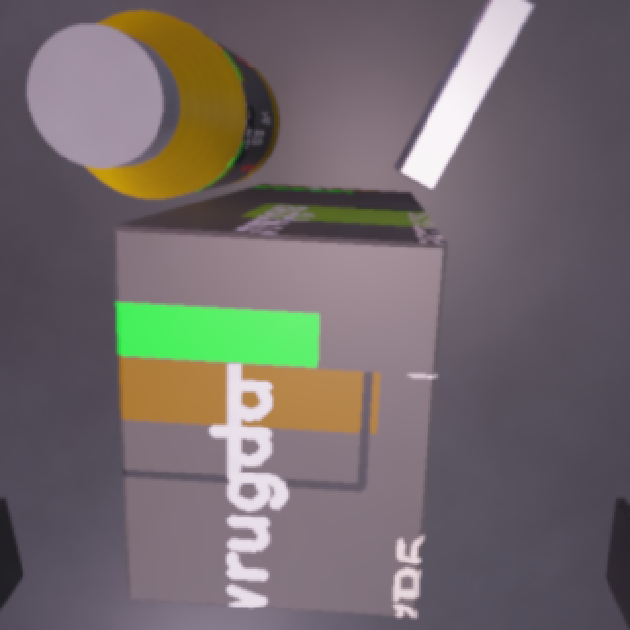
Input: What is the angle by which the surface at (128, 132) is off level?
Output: 0°.
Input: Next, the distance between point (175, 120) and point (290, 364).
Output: 73mm.
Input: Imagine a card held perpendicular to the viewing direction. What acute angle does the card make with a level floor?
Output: 15°.
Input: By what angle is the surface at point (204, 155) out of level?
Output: 64°.
